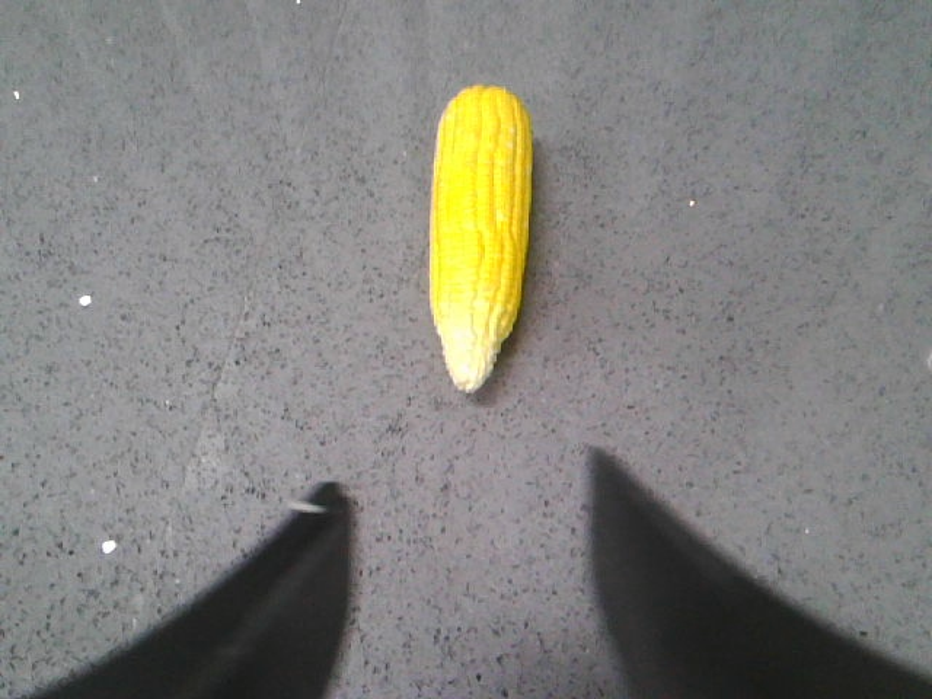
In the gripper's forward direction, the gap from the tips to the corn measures 0.23 m.
